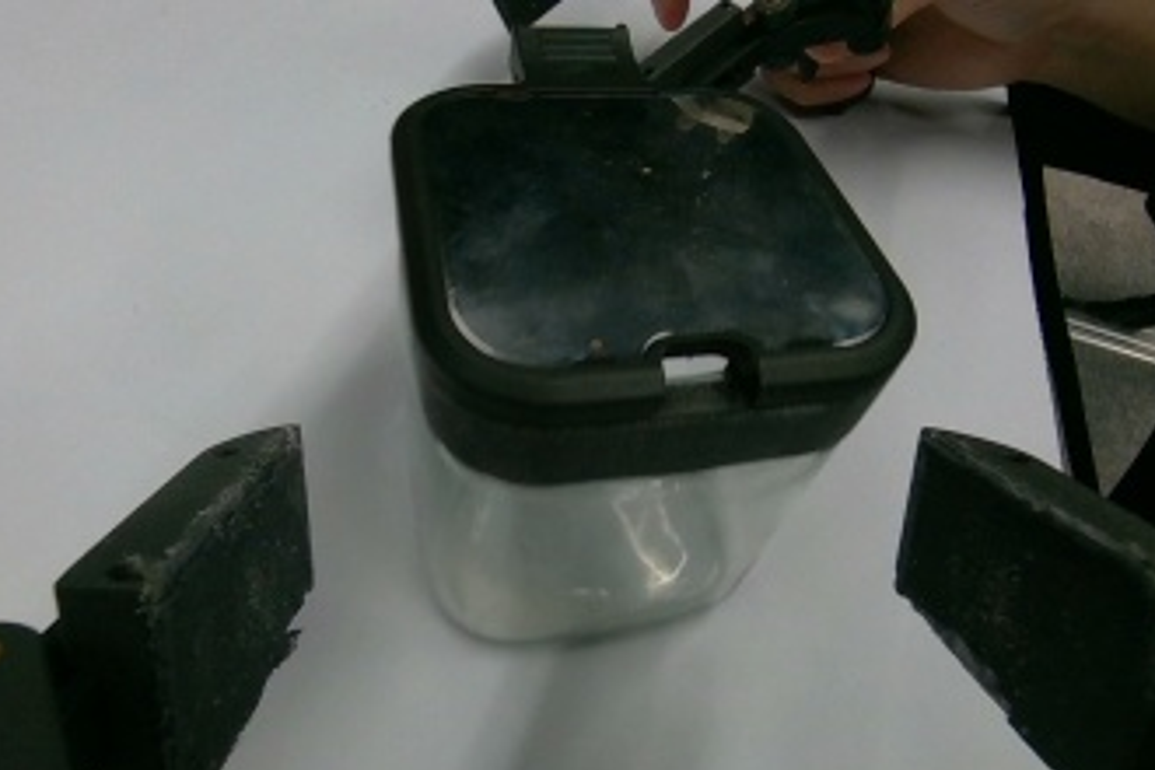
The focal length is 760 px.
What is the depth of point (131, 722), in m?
0.065
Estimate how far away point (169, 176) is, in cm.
25.0
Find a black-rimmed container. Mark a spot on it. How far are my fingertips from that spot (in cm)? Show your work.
Where the fingertips would meet: pixel (603, 470), depth ≈ 11.4 cm
Black-rimmed container: pixel (659, 302), depth ≈ 11.2 cm
Ahead = object depth - fingertip depth = 11.2 - 11.4 = -0.2 cm
Right of the fingertips ≈ 0.8 cm
Down from the fingertips ≈ -2.5 cm
Total distance = √(ahead² + right² + down²) = √((-0.2)² + 0.8² + (-2.5)²) = 2.6 cm
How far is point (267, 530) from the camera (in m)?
0.085
